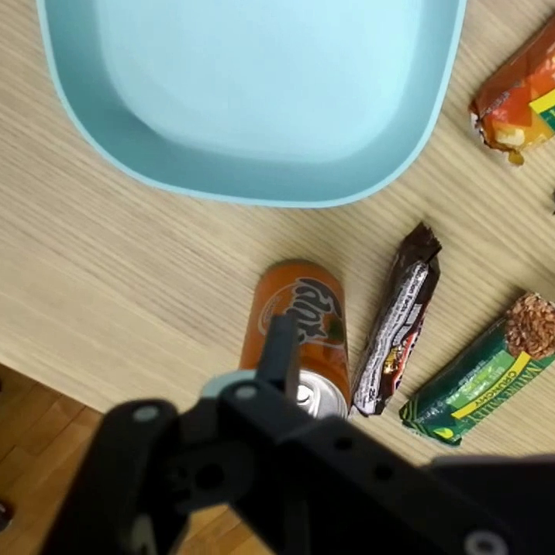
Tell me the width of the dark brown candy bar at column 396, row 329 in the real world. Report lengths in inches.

approximately 1.1in

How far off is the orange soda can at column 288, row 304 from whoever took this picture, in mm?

approximately 307mm

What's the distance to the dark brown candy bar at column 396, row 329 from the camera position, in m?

approximately 0.342m

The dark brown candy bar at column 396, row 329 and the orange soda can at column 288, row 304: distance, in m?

approximately 0.073m

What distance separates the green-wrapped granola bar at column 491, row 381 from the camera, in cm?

approximately 36.2cm

